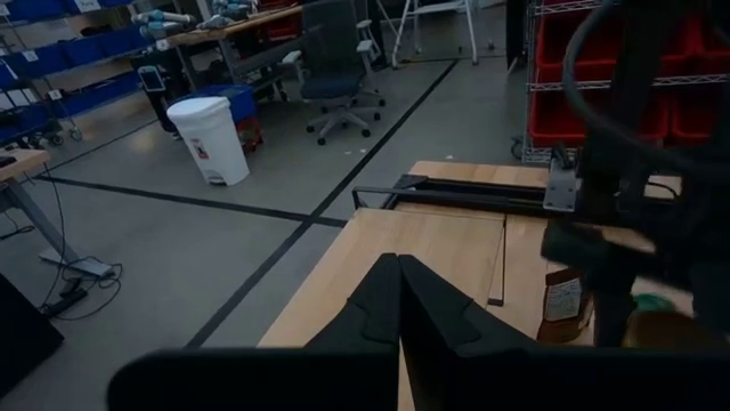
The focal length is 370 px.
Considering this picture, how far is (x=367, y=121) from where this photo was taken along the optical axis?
3.399m

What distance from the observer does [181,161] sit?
11.132ft

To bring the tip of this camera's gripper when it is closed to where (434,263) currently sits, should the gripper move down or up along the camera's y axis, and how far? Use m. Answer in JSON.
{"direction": "down", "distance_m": 0.040}

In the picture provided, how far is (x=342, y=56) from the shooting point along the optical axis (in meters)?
3.086

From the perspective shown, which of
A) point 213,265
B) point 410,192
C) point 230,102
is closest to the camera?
point 410,192

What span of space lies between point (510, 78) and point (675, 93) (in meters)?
2.247

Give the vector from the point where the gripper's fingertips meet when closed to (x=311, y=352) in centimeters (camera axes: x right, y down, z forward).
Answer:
(-1.6, -0.5, -7.4)

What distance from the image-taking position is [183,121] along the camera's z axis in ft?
8.379

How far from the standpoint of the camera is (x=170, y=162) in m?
3.442

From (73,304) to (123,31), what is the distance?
4560 millimetres

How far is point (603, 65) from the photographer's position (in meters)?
1.559

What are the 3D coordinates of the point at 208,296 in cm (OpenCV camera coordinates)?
(-78.6, 43.1, 181.4)

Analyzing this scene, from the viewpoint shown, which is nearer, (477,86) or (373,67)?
(477,86)

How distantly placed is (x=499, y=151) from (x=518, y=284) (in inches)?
84.64

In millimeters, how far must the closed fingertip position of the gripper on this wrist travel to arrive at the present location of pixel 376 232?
361

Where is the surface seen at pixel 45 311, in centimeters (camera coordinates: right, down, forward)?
(-167.1, 52.9, 189.4)

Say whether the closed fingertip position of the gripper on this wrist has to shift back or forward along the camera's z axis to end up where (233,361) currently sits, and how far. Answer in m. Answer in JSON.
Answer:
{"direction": "back", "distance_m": 0.074}

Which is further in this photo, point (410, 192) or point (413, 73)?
point (413, 73)

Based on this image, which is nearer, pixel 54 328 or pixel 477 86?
pixel 54 328

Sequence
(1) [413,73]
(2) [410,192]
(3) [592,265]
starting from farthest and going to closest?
(1) [413,73], (2) [410,192], (3) [592,265]

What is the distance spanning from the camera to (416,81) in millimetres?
4204

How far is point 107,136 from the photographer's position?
4475mm

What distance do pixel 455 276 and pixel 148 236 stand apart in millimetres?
2525

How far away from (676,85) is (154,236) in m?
2.966

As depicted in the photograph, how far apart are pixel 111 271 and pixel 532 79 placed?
250.1 cm

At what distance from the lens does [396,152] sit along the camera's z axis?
9.165 feet

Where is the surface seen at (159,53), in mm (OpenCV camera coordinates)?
(-1935, -1446, 3397)
